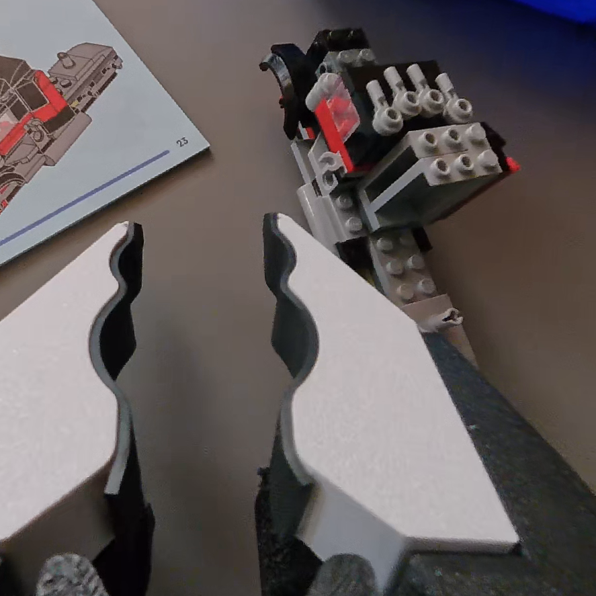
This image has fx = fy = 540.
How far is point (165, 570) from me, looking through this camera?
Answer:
5.3 inches
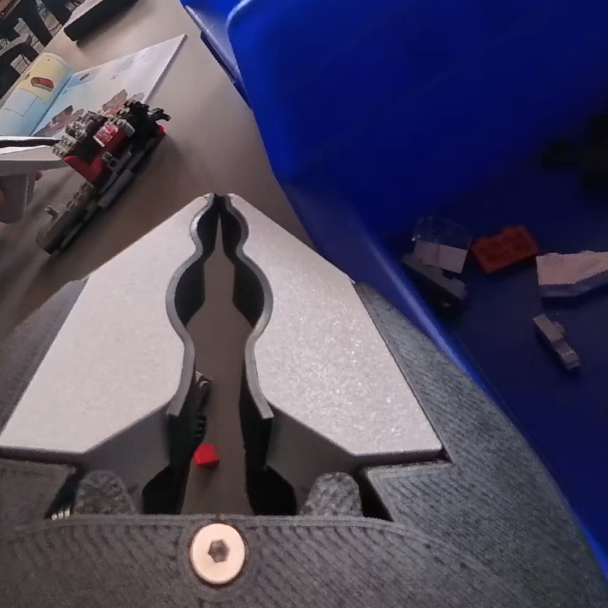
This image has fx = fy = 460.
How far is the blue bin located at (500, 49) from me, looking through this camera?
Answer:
5.6 inches
